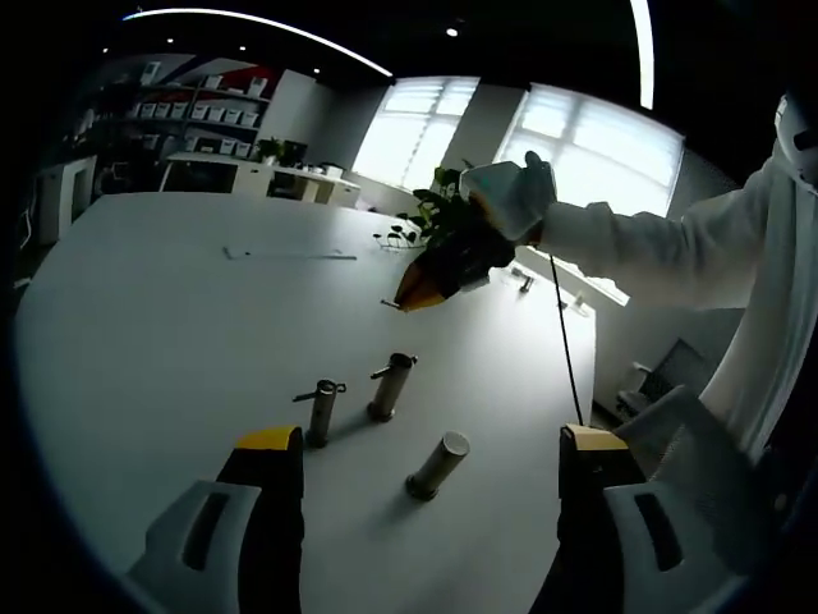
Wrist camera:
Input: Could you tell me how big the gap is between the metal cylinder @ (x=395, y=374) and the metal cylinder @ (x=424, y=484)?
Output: Around 6.0 cm
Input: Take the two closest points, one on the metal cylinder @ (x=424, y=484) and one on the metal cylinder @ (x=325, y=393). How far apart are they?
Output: Around 6.8 cm
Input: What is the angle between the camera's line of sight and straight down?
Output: Around 67 deg
